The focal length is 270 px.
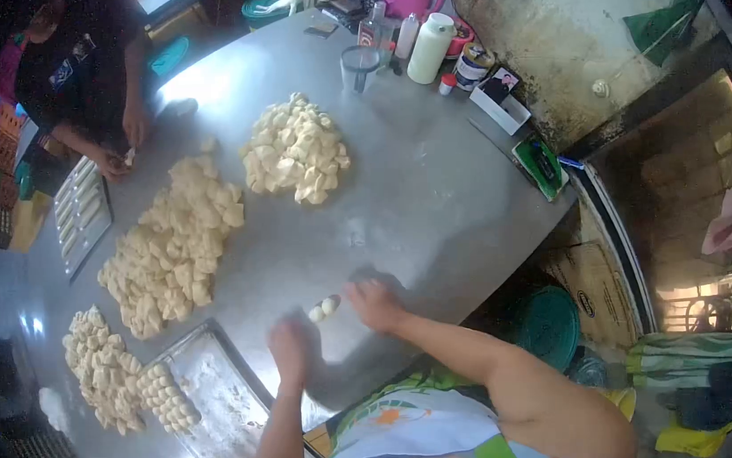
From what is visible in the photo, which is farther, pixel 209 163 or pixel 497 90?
pixel 497 90

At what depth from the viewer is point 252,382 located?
1.666 ft

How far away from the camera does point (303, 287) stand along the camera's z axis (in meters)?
0.615

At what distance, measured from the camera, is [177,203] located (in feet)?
1.822

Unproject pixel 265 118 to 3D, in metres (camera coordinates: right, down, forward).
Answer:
(-0.263, -0.289, 0.638)

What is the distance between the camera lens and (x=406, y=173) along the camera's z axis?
0.674 metres

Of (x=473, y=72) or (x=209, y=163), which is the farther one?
(x=473, y=72)

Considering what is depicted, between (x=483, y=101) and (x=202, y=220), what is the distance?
858 millimetres

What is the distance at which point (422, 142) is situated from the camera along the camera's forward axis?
702 millimetres

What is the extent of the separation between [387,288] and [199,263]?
0.431 m

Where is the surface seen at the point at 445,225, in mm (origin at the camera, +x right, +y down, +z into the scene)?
(195, -9, 658)

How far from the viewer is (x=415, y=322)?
0.509 m

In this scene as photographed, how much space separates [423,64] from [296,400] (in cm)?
90.8

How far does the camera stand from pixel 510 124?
2.382 ft

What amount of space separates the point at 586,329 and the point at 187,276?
1.485 m

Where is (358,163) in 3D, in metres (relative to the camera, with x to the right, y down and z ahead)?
(-0.018, -0.162, 0.663)

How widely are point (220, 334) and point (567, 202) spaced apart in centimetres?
107.7

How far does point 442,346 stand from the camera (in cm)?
45.6

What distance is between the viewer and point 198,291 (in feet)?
1.760

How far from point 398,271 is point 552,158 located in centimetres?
62.8

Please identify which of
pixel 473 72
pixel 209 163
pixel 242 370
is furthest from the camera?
pixel 473 72

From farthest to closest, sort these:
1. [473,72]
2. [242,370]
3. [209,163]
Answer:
[473,72], [209,163], [242,370]
